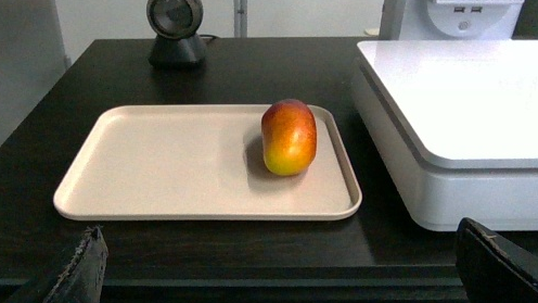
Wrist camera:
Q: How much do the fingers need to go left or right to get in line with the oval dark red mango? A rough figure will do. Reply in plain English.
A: 0.04 meters to the right to line up with the oval dark red mango.
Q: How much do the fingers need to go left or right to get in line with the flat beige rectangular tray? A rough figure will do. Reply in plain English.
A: 0.09 meters to the left to line up with the flat beige rectangular tray.
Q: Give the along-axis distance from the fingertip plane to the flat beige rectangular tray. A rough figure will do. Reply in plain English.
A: It's 0.31 meters.
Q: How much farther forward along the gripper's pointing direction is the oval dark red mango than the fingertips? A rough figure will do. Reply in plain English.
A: Something like 0.31 meters.
